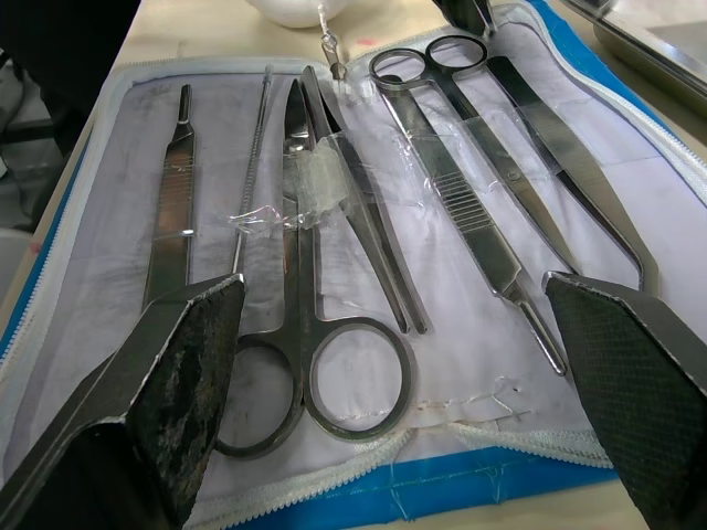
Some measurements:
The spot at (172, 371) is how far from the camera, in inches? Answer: 2.5
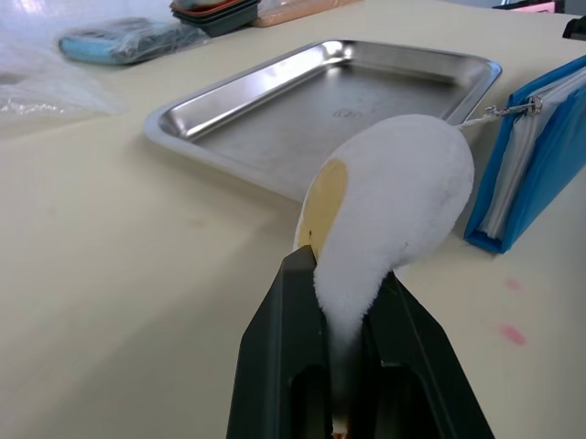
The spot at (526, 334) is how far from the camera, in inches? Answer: 6.0
